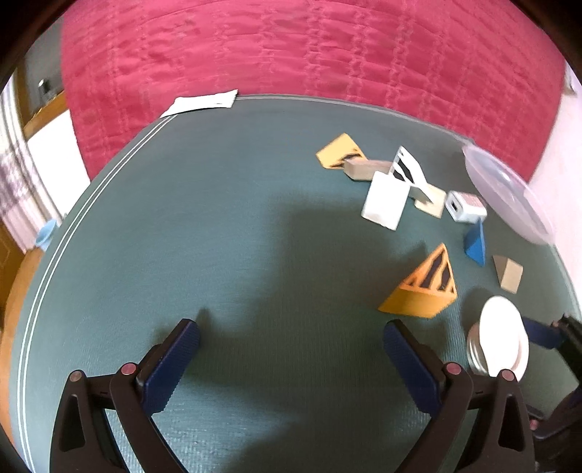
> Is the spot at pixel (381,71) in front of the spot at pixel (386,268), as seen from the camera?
No
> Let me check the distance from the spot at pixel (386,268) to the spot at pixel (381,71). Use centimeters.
~49.2 centimetres
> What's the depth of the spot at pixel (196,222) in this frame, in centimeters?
~16.4 centimetres
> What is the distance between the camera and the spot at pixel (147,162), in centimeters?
~22.2 centimetres
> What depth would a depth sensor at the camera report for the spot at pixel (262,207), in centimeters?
~17.7 centimetres
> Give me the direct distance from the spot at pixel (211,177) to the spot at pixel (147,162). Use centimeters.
~11.4 centimetres
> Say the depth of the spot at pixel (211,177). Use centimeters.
~20.1 centimetres
